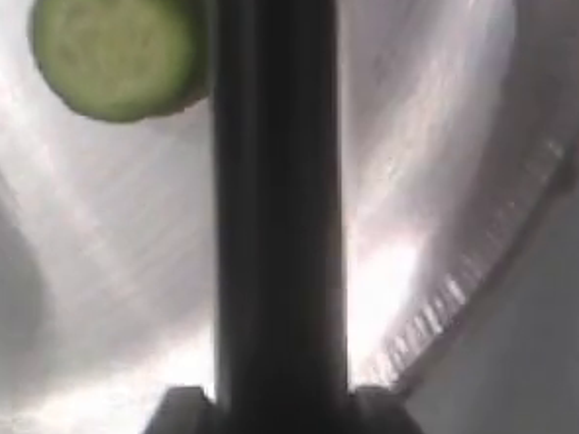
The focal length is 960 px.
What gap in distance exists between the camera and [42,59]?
0.161 meters

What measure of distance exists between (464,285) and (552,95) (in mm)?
33

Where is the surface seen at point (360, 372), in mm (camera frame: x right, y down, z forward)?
(12, 26, 161)

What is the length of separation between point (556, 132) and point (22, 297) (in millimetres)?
95

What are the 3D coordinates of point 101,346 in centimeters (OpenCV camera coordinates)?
(-3.3, 2.3, 17.0)

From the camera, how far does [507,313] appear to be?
0.507 ft

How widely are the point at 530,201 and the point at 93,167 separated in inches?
2.84

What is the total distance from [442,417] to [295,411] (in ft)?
0.195

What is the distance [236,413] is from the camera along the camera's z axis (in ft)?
0.355

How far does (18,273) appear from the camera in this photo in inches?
6.72

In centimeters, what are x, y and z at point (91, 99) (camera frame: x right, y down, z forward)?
(-3.3, -2.0, 16.0)

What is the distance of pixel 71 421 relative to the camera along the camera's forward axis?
0.571ft

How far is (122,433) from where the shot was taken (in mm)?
171

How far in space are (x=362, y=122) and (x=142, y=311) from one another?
0.165 feet

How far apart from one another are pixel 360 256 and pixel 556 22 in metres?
0.046

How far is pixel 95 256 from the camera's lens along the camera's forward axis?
16.7 centimetres

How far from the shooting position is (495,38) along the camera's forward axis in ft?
0.480

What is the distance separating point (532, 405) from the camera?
0.516 feet
